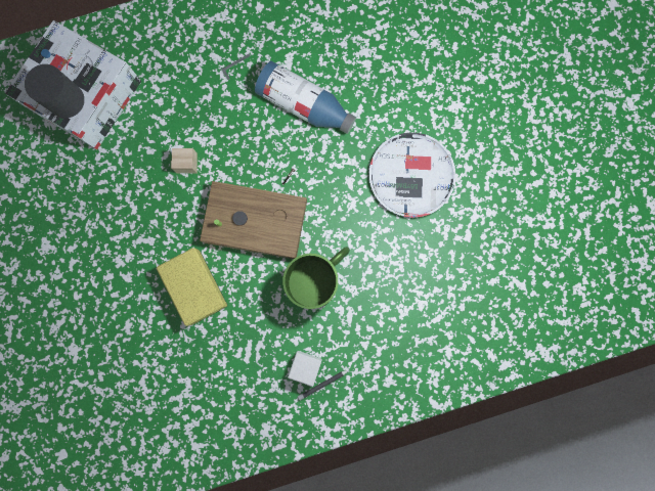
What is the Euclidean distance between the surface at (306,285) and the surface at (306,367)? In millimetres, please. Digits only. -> 128
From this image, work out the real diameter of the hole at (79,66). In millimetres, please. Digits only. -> 40
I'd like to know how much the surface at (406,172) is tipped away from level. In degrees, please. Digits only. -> 0
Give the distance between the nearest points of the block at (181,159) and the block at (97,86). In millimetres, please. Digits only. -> 115
